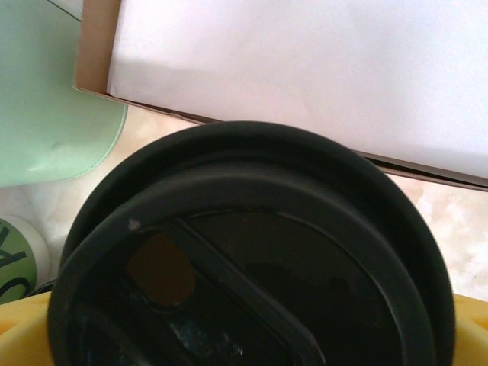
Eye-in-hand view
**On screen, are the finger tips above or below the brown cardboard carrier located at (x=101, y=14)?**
below

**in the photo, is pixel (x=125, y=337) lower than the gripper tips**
yes

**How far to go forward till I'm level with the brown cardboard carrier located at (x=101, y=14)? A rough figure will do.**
roughly 7 cm

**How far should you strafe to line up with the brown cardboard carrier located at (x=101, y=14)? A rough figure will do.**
left by 6 cm

